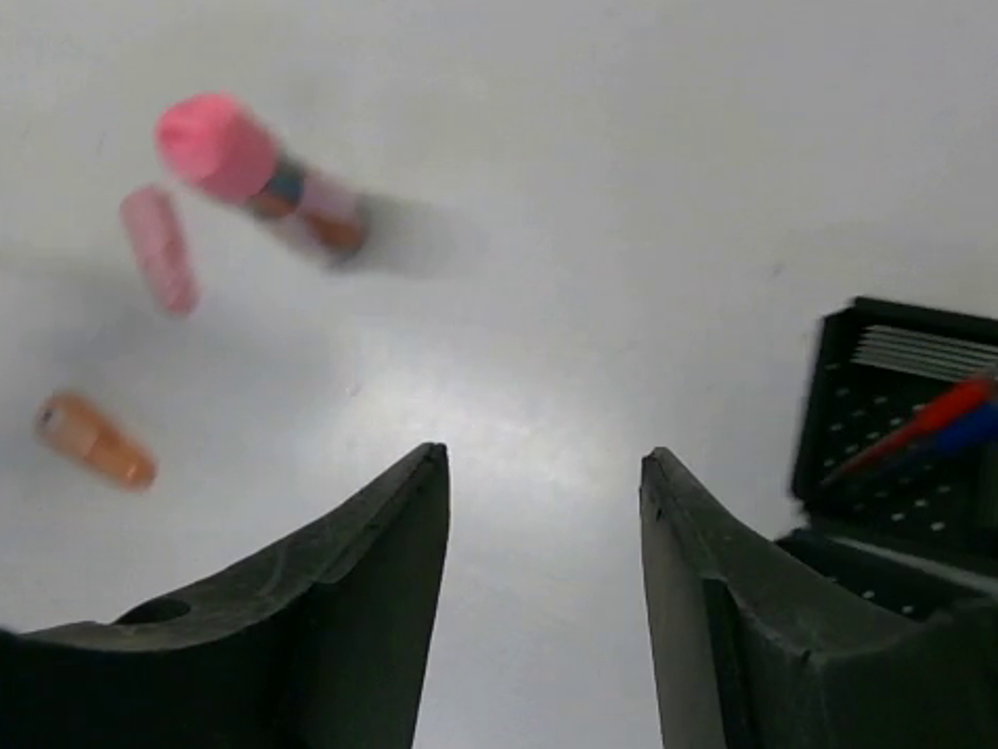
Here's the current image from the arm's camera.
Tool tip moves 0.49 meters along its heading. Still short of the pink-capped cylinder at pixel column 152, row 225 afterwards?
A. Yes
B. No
B
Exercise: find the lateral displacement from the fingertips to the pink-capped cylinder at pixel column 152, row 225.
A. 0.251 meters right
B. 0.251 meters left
B
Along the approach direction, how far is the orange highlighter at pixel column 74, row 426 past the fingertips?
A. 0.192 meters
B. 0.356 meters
A
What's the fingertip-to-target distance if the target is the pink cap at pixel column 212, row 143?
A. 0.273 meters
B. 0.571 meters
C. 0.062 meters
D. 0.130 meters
A
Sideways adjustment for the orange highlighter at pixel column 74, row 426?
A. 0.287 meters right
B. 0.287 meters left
B
